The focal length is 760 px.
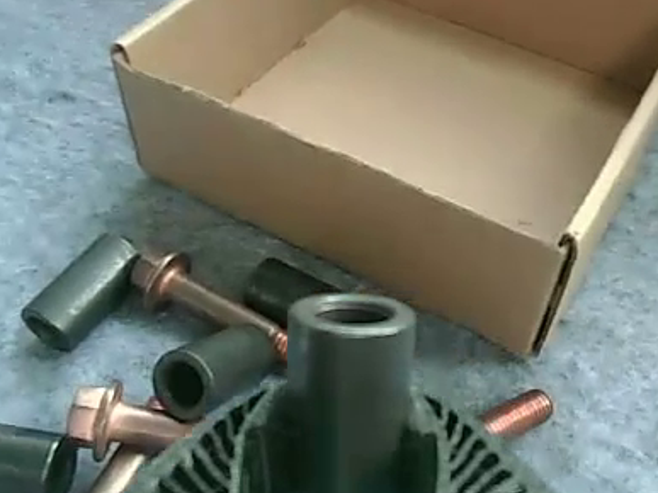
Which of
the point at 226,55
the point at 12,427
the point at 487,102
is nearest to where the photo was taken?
the point at 12,427

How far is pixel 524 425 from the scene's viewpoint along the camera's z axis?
0.209 m

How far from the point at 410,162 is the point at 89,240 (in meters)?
0.116

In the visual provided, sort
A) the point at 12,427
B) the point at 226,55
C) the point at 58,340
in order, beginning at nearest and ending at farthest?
the point at 12,427
the point at 58,340
the point at 226,55

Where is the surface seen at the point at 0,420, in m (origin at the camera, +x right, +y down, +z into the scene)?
(-0.089, 0.048, 0.216)

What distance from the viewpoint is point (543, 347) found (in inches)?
9.14

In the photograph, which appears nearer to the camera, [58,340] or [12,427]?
[12,427]

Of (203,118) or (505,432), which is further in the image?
(203,118)

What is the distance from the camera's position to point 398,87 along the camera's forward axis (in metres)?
0.315

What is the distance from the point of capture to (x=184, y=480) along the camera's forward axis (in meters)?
0.101

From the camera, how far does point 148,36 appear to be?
9.67 inches

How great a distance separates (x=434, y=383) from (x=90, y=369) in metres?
0.099

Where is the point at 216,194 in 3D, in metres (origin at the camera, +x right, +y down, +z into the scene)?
(-0.037, -0.017, 0.261)

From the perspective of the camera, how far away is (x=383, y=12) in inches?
13.76

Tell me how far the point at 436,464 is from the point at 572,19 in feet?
0.827

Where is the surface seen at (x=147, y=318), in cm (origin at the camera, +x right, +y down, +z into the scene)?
(-5.5, 2.2, 23.9)

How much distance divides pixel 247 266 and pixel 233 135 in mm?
45

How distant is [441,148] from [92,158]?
128 mm

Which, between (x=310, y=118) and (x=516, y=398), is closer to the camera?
(x=516, y=398)

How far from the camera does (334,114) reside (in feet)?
0.991

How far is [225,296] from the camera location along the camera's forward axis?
0.762 feet

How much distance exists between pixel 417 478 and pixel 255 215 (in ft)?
0.509

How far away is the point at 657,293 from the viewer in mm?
246
